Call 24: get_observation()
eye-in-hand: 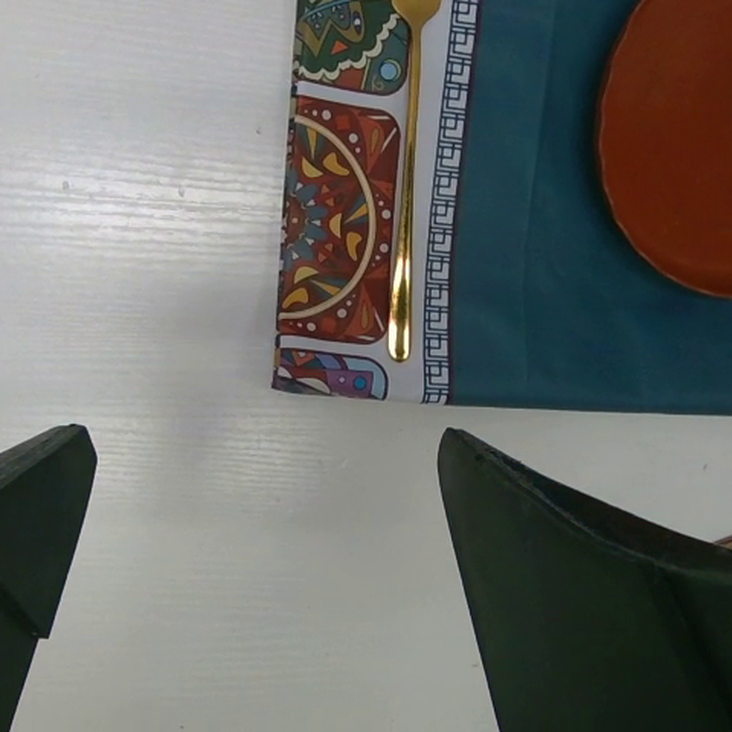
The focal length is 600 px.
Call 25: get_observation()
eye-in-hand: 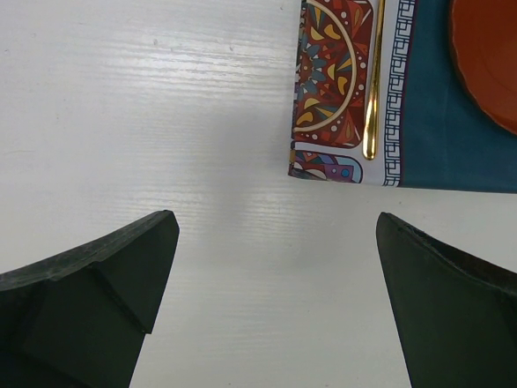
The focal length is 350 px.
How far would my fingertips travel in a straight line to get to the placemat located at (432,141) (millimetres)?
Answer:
173
